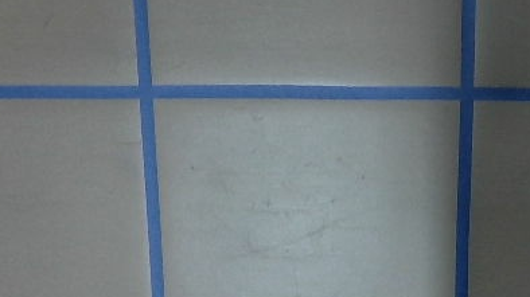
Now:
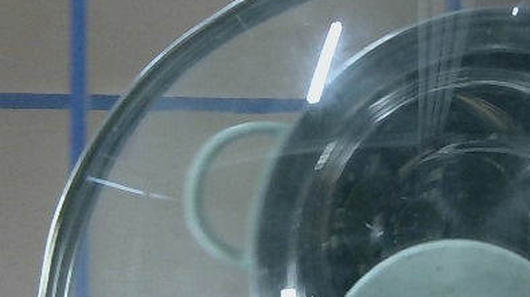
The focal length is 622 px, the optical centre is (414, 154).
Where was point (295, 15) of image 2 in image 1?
out of view
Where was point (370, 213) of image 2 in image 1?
out of view
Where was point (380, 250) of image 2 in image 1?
out of view
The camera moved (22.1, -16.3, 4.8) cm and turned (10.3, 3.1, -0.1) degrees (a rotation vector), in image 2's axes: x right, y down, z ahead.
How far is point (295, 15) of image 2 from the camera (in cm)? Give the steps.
Match in image 1: out of view, so can't triangulate
Estimated depth ≈ 18.9 cm
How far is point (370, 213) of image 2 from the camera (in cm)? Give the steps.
Match in image 1: out of view, so can't triangulate
Estimated depth ≈ 21.2 cm
